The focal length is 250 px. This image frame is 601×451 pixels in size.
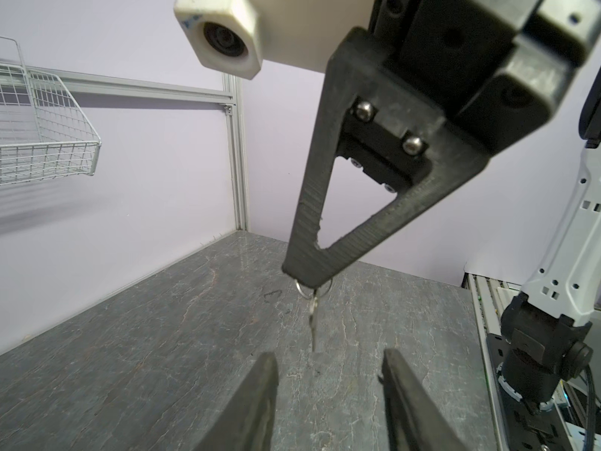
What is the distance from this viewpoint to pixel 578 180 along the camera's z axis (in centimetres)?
26.4

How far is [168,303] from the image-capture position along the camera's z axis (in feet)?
1.807

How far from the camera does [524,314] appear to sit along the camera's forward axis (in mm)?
304

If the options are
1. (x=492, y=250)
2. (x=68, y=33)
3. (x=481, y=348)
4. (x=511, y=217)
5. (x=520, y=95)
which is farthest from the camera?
(x=492, y=250)

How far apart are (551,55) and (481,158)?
0.029m

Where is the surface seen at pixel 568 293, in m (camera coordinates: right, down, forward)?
(0.316, 0.075, 0.267)

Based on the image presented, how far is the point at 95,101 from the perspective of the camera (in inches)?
20.59

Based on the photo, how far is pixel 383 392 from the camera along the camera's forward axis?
0.072 m

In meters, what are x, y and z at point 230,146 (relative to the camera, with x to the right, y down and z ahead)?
(-0.219, -0.240, 0.839)

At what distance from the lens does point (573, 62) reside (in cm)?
6.0

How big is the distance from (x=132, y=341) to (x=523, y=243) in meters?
0.841

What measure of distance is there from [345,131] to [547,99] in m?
0.062

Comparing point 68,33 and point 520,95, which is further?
point 68,33

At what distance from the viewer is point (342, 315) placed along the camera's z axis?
50.7 centimetres

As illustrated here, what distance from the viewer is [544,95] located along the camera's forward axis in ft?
0.197

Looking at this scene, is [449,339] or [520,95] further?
[449,339]

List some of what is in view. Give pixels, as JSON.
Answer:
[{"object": "small silver key", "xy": [313, 324]}]

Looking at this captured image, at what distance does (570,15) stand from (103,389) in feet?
1.790
